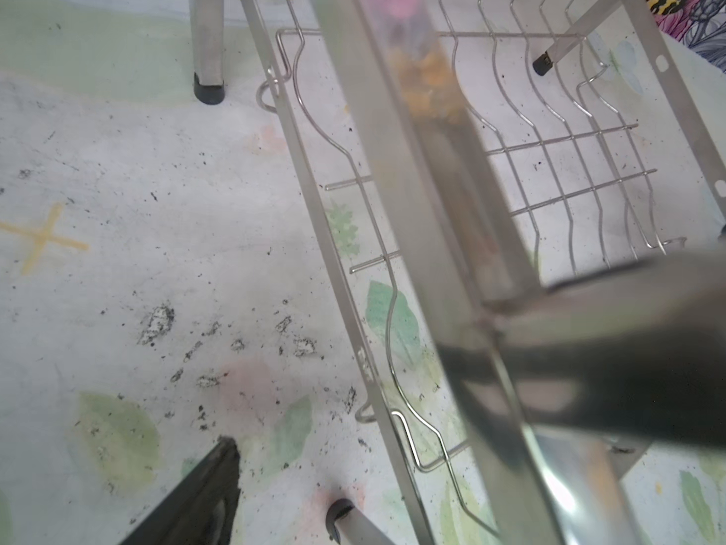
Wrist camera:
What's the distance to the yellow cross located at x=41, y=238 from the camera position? Looks like 0.150m.
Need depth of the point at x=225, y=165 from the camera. 0.188m from the camera.
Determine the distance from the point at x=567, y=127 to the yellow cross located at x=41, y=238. They're about 0.390m apart.
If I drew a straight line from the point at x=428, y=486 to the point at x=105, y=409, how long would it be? I get 0.161m.
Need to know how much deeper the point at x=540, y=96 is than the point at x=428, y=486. The point at x=540, y=96 is 0.119m farther back.
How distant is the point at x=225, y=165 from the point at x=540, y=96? They're about 0.286m apart.
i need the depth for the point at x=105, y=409 Around 0.145m.
